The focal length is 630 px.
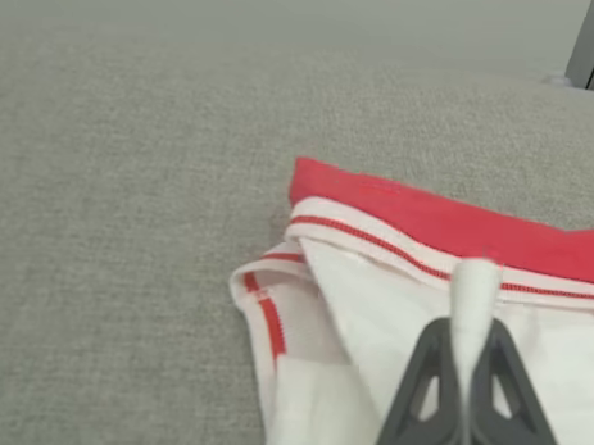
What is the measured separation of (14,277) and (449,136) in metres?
0.161

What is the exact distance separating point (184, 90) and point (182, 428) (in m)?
0.163

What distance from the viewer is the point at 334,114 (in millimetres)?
271

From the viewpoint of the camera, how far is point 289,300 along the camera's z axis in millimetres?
176

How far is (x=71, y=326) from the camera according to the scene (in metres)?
0.177

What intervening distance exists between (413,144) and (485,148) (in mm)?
31

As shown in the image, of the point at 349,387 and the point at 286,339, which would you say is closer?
the point at 349,387

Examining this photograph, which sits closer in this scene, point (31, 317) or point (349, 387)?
point (349, 387)

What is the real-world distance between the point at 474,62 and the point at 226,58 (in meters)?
0.384

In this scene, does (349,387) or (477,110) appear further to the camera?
(477,110)

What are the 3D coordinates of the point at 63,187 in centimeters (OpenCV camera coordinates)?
(-6.9, -1.0, 22.2)

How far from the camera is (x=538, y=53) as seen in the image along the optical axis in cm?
61.2

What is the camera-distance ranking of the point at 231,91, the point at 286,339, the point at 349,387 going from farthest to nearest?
1. the point at 231,91
2. the point at 286,339
3. the point at 349,387

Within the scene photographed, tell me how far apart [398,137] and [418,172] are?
26 mm

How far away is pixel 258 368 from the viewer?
16.3cm

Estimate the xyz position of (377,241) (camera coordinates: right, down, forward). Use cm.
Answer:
(2.1, 0.5, 17.3)

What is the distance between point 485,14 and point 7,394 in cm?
55.0

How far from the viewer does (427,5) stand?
600 mm

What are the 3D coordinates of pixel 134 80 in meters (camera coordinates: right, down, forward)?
(-0.062, -0.056, 0.286)

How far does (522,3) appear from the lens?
58.4cm

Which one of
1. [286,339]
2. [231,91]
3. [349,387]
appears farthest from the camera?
[231,91]

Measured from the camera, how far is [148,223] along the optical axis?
0.209 m

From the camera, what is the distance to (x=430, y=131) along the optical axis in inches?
10.41
